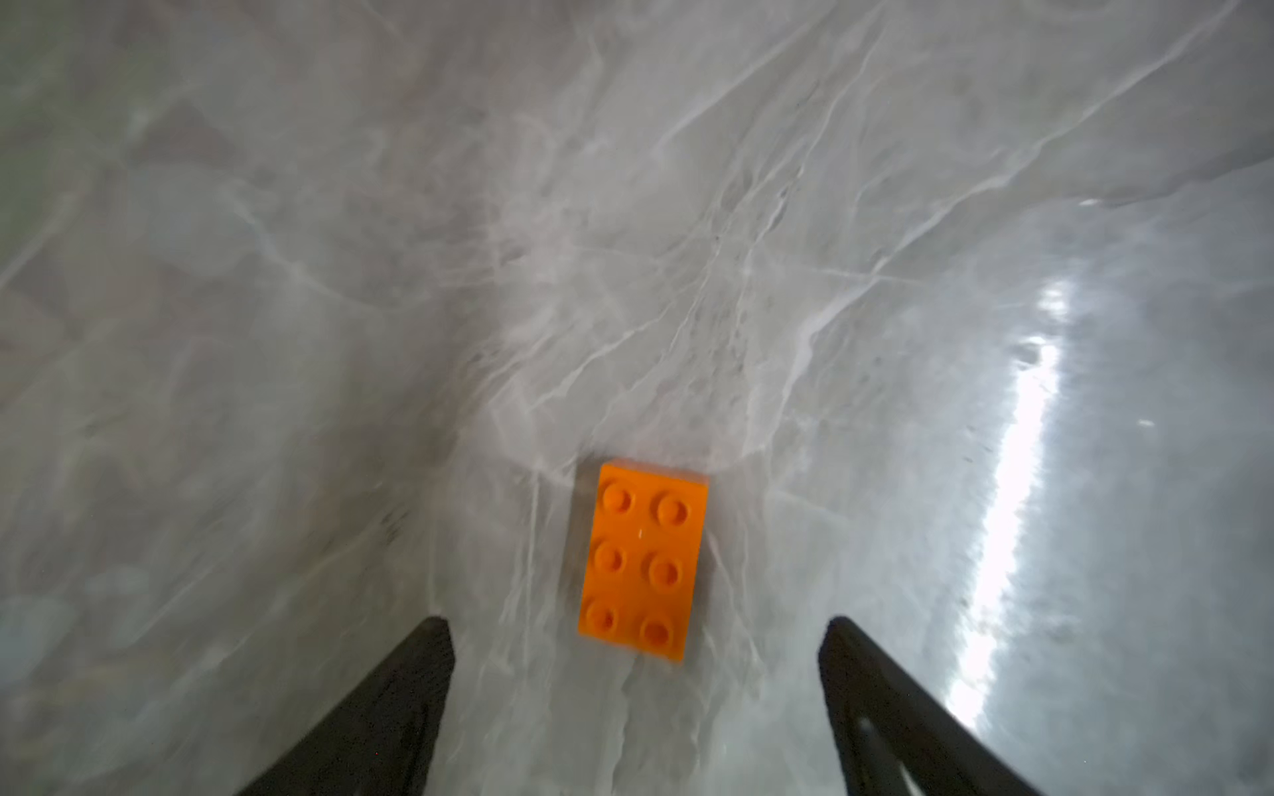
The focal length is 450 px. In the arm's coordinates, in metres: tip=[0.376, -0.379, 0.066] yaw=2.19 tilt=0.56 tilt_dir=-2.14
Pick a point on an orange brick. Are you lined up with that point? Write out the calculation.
Orange brick: at (644, 558)
Spot straight below the gripper: (660, 589)
Offset right in the image ≈ -0.005 m
Offset up in the image ≈ 0.007 m
Image right, in the arm's axes = (cos(yaw), sin(yaw)) = (cos(2.19), sin(2.19)) = (-0.580, 0.814)
Image up, in the arm's axes = (-sin(yaw), cos(yaw)) = (-0.814, -0.580)
Move = offset right * image right + offset up * image up = -0.005 * (-0.580, 0.814) + 0.007 * (-0.814, -0.580) = (-0.003, -0.008) m
New position = tip + move = (0.376, -0.379) + (-0.003, -0.008) = (0.373, -0.387) m
Distance to move = sqrt((-0.003)^2 + (-0.008)^2) = 0.009 m
Lined up (within 0.02 m)? 0.009 < 0.02, so yes
